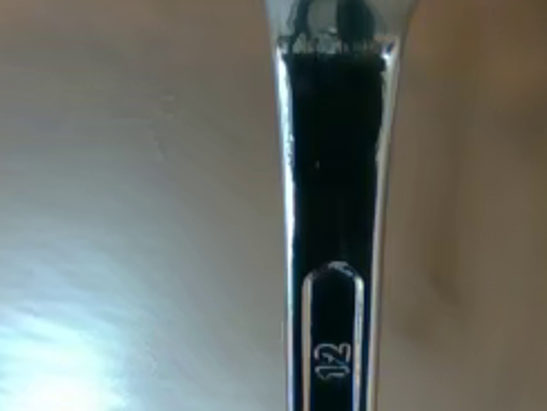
Question: Pixel 277,396 from the chrome wrench @ 331,278, distance?
a. 0.237 meters
b. 0.120 meters
Answer: b

Question: quick check: the chrome wrench @ 331,278 or pixel 440,316 closer to cam?
a. the chrome wrench @ 331,278
b. pixel 440,316
Answer: a

Question: Checking: how far is pixel 487,99 from my camera right now?
a. 0.319 meters
b. 0.167 meters
Answer: b

Question: please estimate depth for pixel 536,266
a. 0.406 meters
b. 0.265 meters
c. 0.173 meters
d. 0.623 meters
Answer: c

